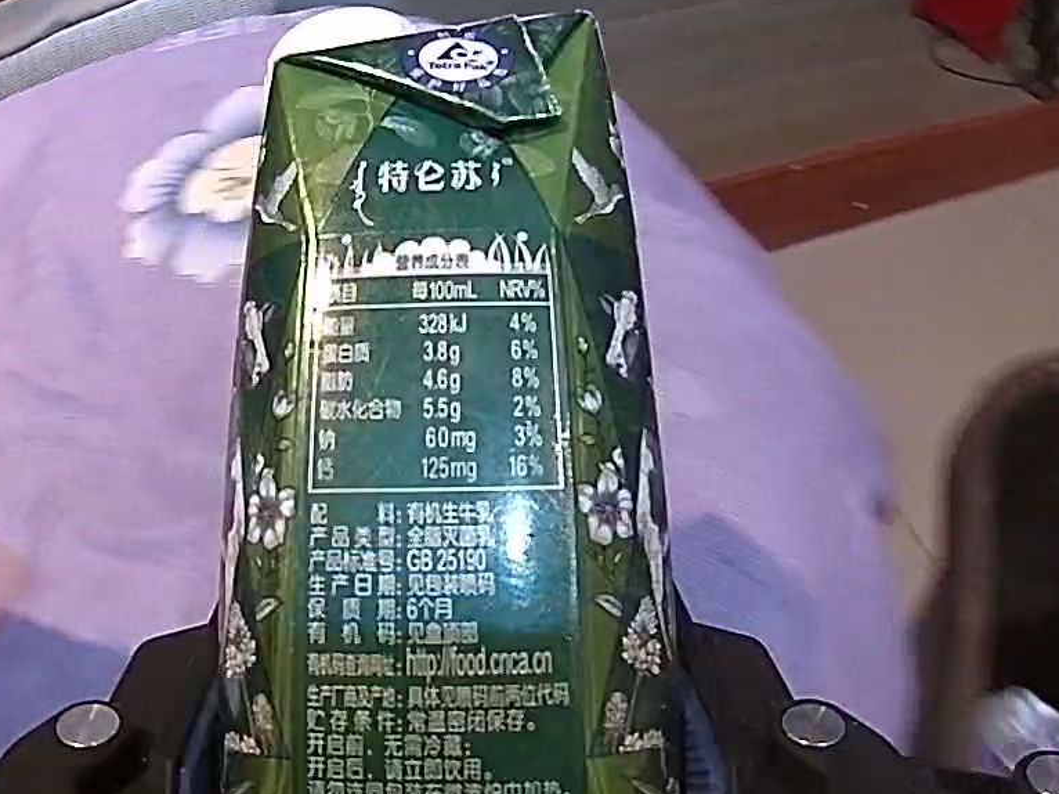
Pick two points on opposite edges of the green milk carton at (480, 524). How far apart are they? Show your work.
Real size ≈ 4.6 cm
Edge pixels: (225, 523), (666, 525)
Apparent size = √((666 - 225)² + (525 - 523)²) = 441 px
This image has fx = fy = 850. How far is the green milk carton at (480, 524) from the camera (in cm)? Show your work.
Depth = focal length · real size / apparent size = 850 · 4.6 / 441 = 8.9 cm
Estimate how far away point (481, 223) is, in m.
0.096
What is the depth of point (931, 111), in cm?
121.4
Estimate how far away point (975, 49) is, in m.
1.345
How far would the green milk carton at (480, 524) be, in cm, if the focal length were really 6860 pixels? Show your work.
Depth = focal length · real size / apparent size = 6860 · 4.6 / 441 = 71.6 cm
